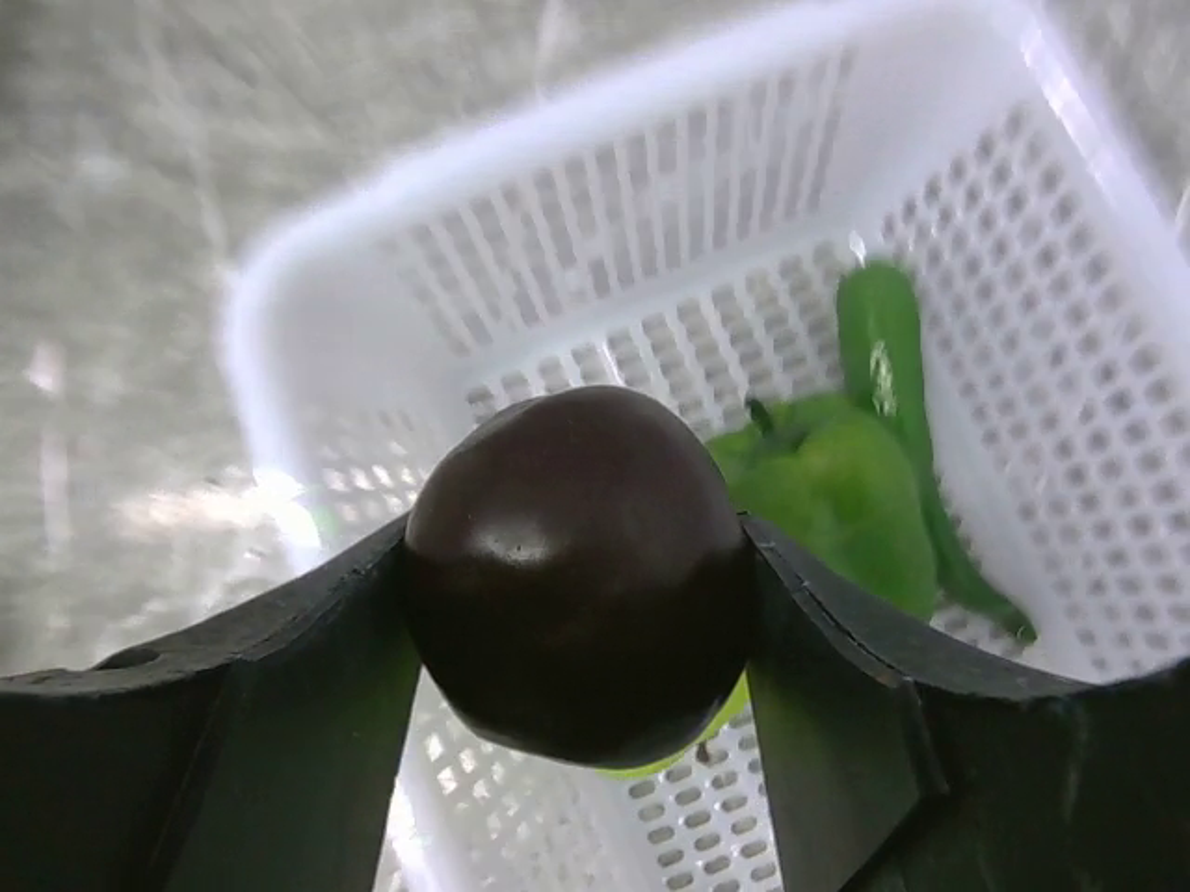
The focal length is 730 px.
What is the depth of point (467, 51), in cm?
32.7
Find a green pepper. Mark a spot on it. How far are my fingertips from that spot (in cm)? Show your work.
Where the fingertips would meet: at (583, 533), depth ≈ 14.9 cm
Green pepper: at (874, 301), depth ≈ 27.8 cm
Ahead = object depth - fingertip depth = 27.8 - 14.9 = 12.9 cm
Right of the fingertips ≈ 10.7 cm
Down from the fingertips ≈ -7.2 cm
Straight-line distance = √(ahead² + right² + down²) = √(12.9² + 10.7² + (-7.2)²) = 18.2 cm
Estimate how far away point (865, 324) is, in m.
0.28
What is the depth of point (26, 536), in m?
0.31
